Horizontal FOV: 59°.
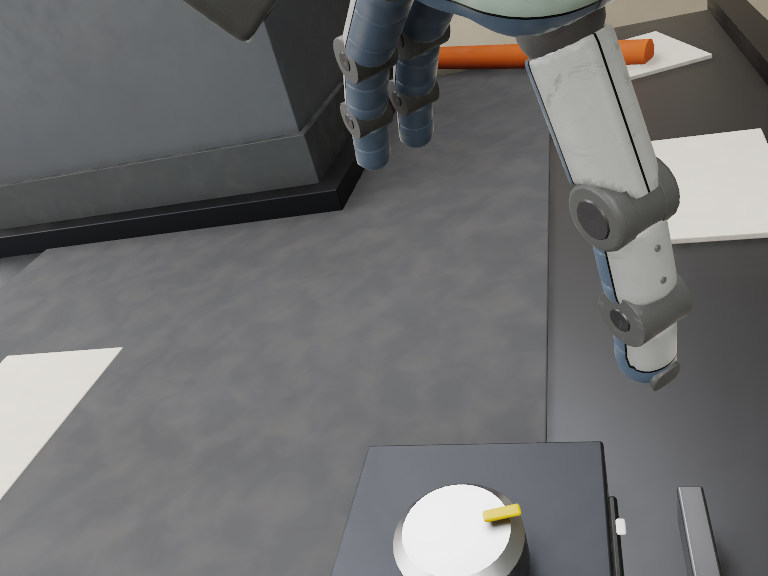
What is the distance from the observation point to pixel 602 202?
0.172 meters

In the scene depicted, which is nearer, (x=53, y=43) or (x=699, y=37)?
(x=53, y=43)

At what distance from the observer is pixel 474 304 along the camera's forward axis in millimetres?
722

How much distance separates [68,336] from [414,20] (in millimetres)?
789

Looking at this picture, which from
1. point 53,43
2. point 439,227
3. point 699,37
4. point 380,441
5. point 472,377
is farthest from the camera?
point 699,37

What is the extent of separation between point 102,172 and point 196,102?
218mm

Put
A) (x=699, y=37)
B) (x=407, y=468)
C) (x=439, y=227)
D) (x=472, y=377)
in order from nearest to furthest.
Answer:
(x=407, y=468) < (x=472, y=377) < (x=439, y=227) < (x=699, y=37)

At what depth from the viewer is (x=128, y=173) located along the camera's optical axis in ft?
3.561

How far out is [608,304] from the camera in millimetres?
197

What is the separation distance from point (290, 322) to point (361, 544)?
0.442 meters

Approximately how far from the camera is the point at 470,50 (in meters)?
1.421

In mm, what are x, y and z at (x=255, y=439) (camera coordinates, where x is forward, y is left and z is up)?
(627, 119, -140)

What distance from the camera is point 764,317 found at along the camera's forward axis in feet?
1.991

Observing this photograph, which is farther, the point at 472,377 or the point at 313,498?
the point at 472,377

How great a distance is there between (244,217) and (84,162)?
0.291 metres

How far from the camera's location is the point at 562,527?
340mm

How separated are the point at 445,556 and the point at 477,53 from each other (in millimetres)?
1267

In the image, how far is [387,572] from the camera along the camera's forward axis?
1.125ft

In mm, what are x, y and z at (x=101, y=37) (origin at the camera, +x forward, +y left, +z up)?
(974, 405, 359)

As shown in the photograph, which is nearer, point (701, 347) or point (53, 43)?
point (701, 347)

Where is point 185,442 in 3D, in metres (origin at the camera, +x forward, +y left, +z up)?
(0.647, 0.189, -0.147)

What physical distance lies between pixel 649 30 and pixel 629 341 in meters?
1.408

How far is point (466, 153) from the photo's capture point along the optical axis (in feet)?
3.527
